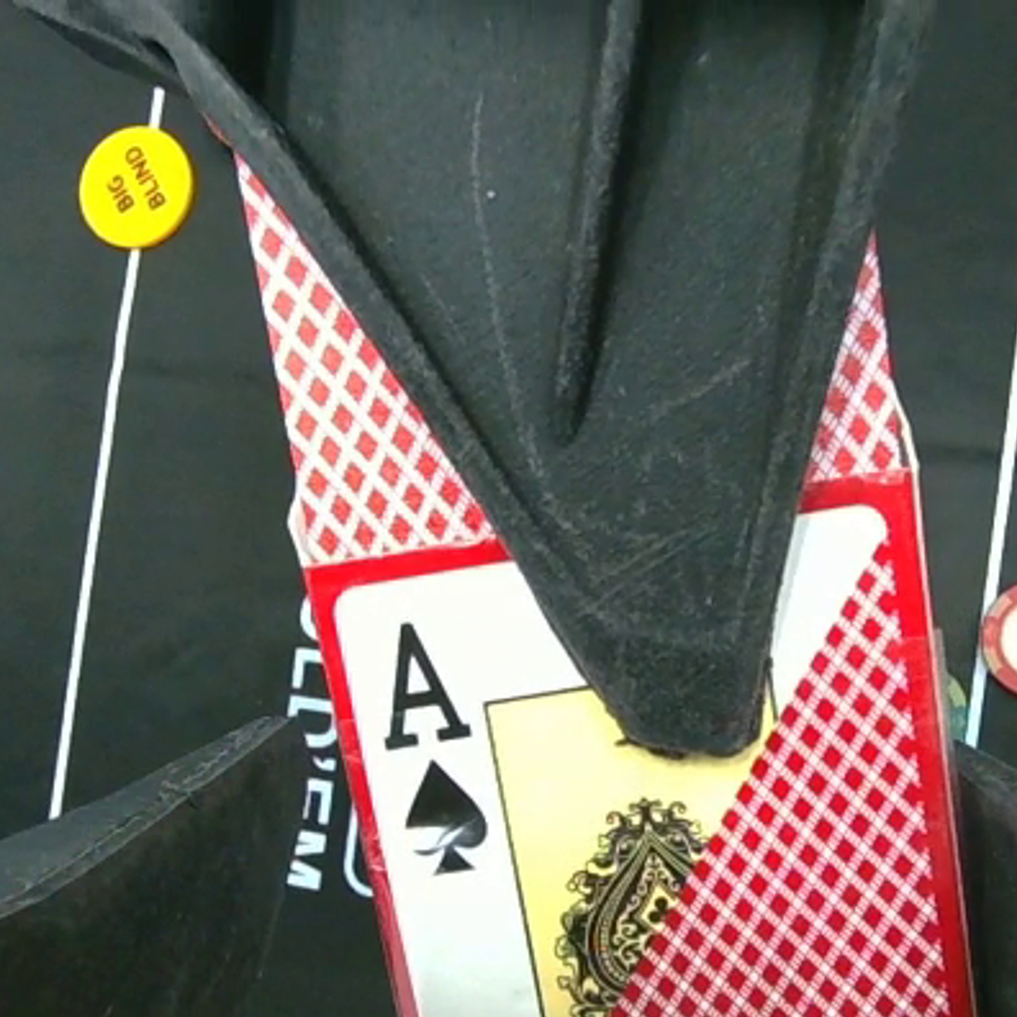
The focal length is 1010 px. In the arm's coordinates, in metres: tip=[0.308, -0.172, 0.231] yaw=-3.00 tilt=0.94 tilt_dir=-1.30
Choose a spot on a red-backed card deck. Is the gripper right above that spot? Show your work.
Red-backed card deck: at (684, 982)
Where the gripper would land: (597, 746)
Error right in the picture ~ 0.016 m
Error up in the picture ~ -0.024 m
Picture right, in the arm's axes = (cos(yaw), sin(yaw)) = (cos(-3.00), sin(-3.00)) = (-0.990, -0.141)
Picture up, in the arm's axes = (-sin(yaw), cos(yaw)) = (0.141, -0.990)
Move = error right * picture right + error up * picture up = 0.016 * (-0.990, -0.141) + (-0.024) * (0.141, -0.990) = (-0.019, 0.022) m
Target = tip + move = (0.308, -0.172) + (-0.019, 0.022) = (0.289, -0.150) m
Length of the move = sqrt((-0.019)**2 + 0.022**2) = 0.029 m
Lined up (within 0.02 m)? 0.029 >= 0.02, so no
